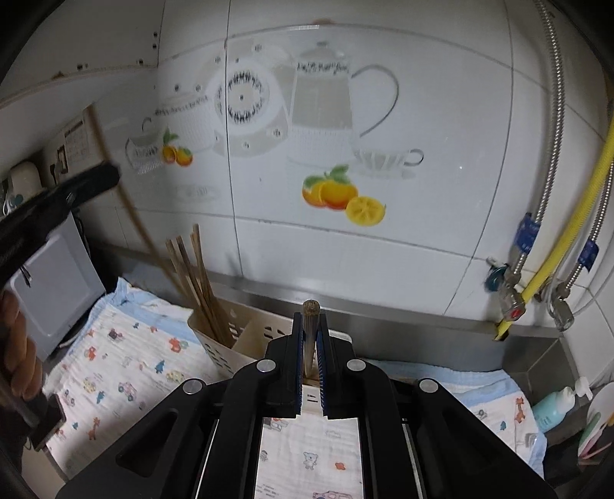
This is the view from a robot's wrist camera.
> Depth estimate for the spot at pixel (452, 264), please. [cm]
26.8 cm
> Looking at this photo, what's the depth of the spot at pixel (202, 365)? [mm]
355 mm
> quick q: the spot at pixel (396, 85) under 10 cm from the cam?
nope
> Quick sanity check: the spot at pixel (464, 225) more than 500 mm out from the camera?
nope
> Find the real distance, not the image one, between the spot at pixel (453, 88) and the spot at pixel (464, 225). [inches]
6.3 in
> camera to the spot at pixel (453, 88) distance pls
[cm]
15.5 cm
